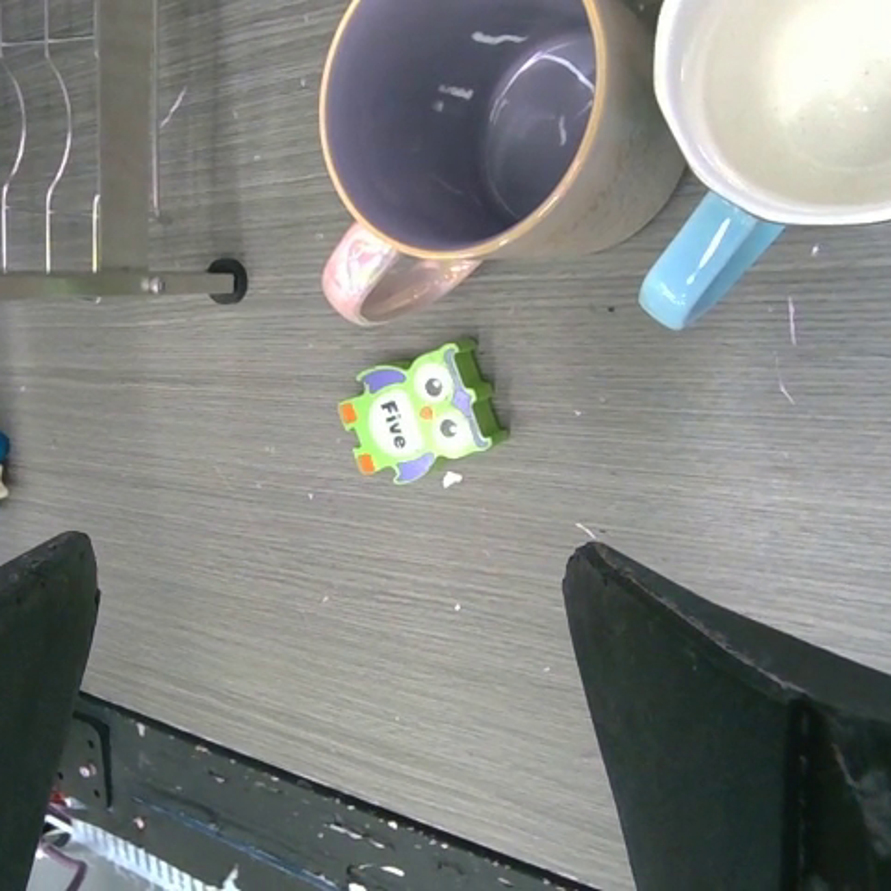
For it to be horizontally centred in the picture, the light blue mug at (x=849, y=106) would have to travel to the left.
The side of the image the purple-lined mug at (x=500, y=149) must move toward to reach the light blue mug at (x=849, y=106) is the right.
